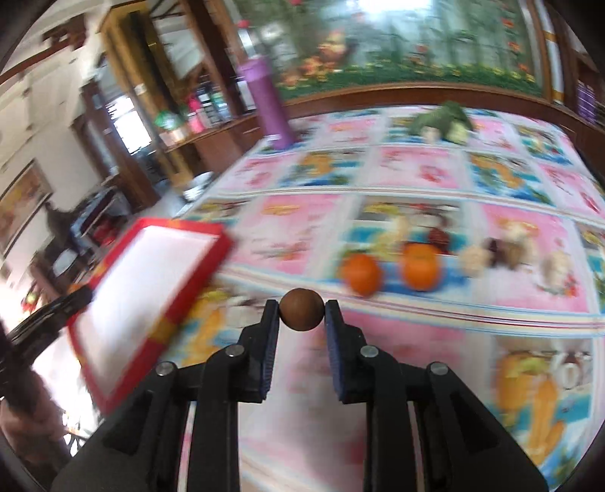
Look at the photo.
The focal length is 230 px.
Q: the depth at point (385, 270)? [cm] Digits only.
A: 18.3
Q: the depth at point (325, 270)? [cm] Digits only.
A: 20.5
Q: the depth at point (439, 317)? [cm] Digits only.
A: 13.8
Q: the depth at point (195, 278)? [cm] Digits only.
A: 22.3
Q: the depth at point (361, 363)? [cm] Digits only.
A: 7.1
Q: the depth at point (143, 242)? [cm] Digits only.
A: 35.2
